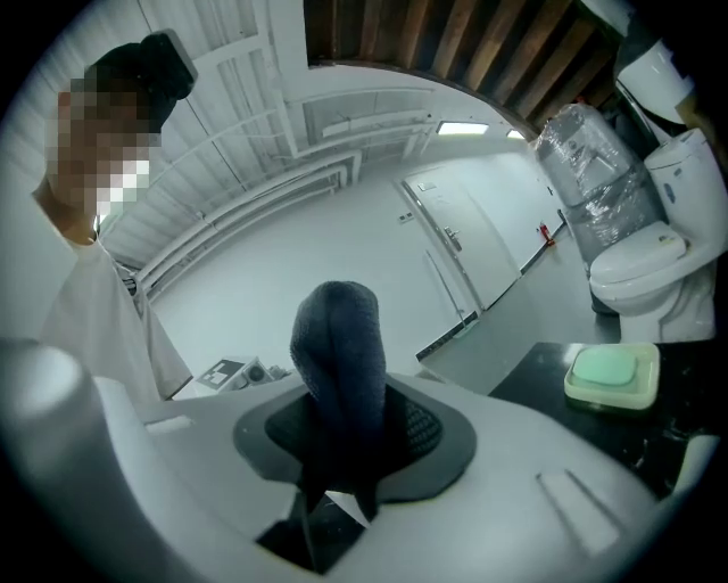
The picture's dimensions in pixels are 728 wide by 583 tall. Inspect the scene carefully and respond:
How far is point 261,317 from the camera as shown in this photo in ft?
5.36

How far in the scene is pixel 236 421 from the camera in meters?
0.05

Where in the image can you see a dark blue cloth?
(339, 371)

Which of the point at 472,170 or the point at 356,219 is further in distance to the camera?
the point at 472,170

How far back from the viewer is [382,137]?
1.68m

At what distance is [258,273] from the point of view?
5.645 feet

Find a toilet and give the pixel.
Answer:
[654, 269]

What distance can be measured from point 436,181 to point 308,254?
2.01m

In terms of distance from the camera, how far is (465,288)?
1.84 meters

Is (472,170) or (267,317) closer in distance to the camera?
(267,317)

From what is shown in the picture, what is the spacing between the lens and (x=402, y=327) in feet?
5.64

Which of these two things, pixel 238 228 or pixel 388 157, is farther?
pixel 388 157

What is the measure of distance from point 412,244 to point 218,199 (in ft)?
7.47

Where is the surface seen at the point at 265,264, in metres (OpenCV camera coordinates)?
(-1.035, -0.197, 1.745)

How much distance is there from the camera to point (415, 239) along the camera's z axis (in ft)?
6.29

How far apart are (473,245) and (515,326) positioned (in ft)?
3.76

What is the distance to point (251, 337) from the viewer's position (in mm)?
1583

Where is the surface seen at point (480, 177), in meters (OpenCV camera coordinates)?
(1.992, -1.735, 2.197)

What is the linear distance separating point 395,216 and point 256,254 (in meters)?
1.68
